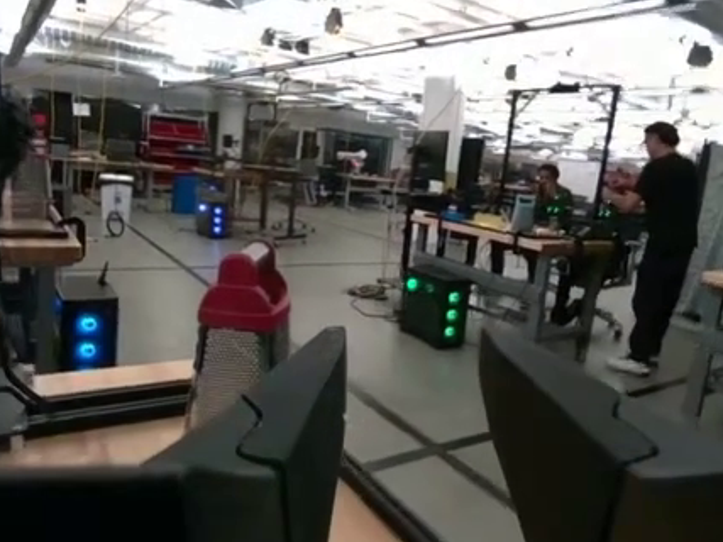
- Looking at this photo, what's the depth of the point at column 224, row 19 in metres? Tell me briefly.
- About 5.47 m.
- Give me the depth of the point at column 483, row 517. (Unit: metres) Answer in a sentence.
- It's 1.94 m away.
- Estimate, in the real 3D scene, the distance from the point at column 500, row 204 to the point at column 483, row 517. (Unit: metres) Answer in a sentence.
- My estimate is 2.40 m.
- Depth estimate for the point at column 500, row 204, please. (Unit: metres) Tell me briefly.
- About 3.86 m.
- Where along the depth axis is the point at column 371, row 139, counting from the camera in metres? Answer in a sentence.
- The camera is 5.92 m from the point at column 371, row 139.
